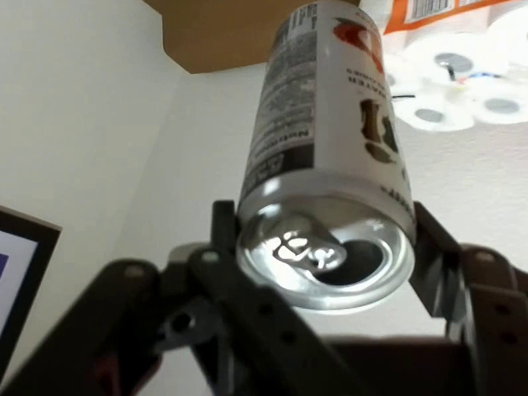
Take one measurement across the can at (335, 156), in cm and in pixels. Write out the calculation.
Actual size ≈ 5.2 cm
Edge pixels: (248, 158), (401, 155)
Size in pixels = √((401 - 248)² + (158 - 155)²) = 153 px
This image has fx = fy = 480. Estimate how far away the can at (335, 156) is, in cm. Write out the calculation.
Depth = focal length · actual size / size in pixels = 480 · 5.2 / 153 = 16.3 cm
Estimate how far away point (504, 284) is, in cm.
11.2
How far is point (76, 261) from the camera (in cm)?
127.9
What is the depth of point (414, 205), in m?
0.158
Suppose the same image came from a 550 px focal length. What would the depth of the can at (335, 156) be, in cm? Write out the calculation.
Depth = focal length · actual size / size in pixels = 550 · 5.2 / 153 = 18.7 cm
